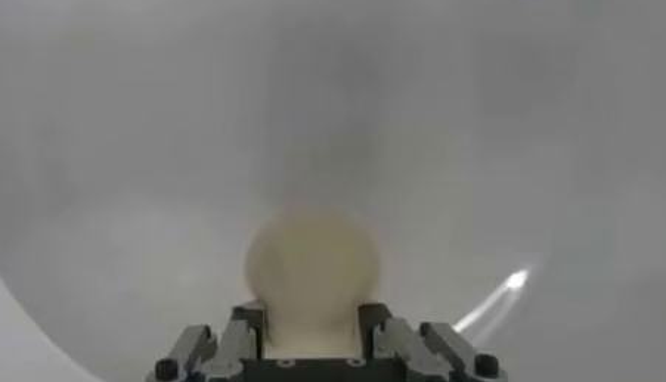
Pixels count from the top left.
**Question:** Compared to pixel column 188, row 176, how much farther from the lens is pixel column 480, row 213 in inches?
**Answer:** 1.4 inches

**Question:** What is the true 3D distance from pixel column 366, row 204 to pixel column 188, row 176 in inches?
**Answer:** 3.7 inches

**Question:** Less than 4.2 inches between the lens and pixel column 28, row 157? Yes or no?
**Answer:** no

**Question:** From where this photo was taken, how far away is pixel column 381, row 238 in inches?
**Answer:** 10.4 inches

